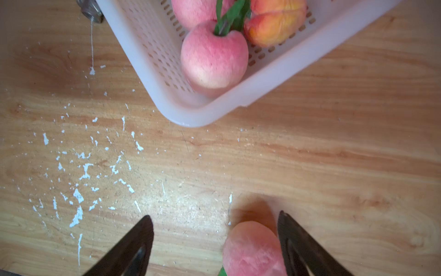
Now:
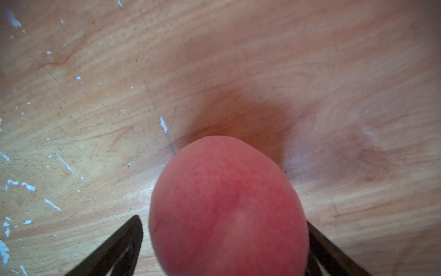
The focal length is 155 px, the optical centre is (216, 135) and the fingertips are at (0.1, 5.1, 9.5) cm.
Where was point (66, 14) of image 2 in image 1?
[211, 129]
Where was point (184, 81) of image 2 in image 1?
[250, 185]
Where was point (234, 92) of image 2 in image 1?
[272, 202]
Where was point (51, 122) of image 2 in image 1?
[170, 165]
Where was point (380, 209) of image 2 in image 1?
out of view
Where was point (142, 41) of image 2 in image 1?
[240, 158]
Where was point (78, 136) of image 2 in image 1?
[181, 179]
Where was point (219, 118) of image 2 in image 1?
[259, 210]
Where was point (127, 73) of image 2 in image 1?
[225, 166]
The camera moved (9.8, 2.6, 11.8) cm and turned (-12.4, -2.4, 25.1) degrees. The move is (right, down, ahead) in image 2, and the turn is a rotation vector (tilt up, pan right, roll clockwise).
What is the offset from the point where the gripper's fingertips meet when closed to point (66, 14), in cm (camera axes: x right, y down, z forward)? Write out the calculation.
Match in image 1: (211, 129)
Lens distortion: small
Without the rotation = (211, 129) rotated by (12.4, 2.4, -25.1) degrees = (208, 97)
Disparity in x = 208 − 66 = 142 px
Pixels from centre = 208 − 216 = -8 px
Depth = (focal length × move right − pixels from centre × move ahead) / disparity = (155 × 9.8 − (-8) × 11.8) / 142 = (1519 − (-94.4)) / 142 = 1613.4 / 142 = 11.4 cm
Right of the camera ≈ -11.1 cm
Down from the camera ≈ -8.3 cm
From the fingertips = (right, down, depth) − fingertips = (-11.1, -8.3, 11.4) − (0.1, 5.1, 9.5) = (-11.2, -13.4, 1.9) cm
Between the fingers? no
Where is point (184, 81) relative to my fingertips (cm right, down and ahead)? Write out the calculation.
Match in image 1: (250, 185)
Lens distortion: small
Without the rotation = (250, 185) rotated by (12.4, 2.4, -25.1) degrees = (266, 131)
Disparity in x = 266 − 184 = 82 px
Pixels from centre = 266 − 216 = 50 px
Depth = (focal length × move right − pixels from centre × move ahead) / disparity = (155 × 9.8 − 50 × 11.8) / 82 = (1519 − 590) / 82 = 929 / 82 = 11.3 cm
Right of the camera ≈ -2.4 cm
Down from the camera ≈ -3.6 cm
From the fingertips = (right, down, depth) − fingertips = (-2.4, -3.6, 11.3) − (0.1, 5.1, 9.5) = (-2.5, -8.7, 1.8) cm
Between the fingers? no
